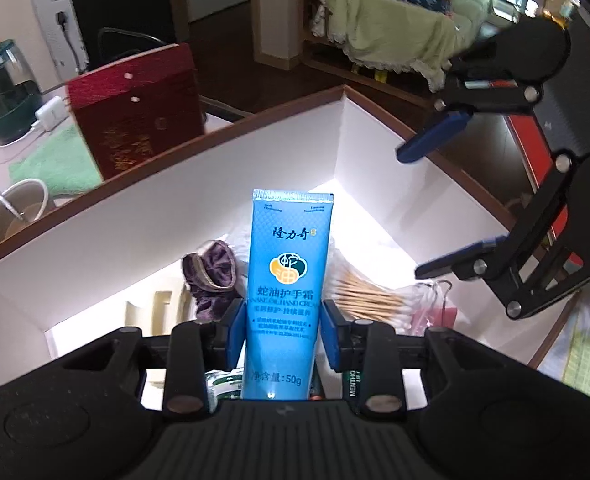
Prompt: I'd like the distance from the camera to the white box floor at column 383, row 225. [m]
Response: About 0.324 metres

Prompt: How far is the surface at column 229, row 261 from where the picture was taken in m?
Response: About 0.245 metres

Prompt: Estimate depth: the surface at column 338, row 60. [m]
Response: About 1.926 metres

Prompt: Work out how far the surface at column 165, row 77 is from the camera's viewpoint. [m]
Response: About 0.227 metres

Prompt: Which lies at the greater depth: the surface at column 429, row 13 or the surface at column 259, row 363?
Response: The surface at column 429, row 13

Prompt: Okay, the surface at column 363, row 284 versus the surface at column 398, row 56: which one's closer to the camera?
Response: The surface at column 363, row 284

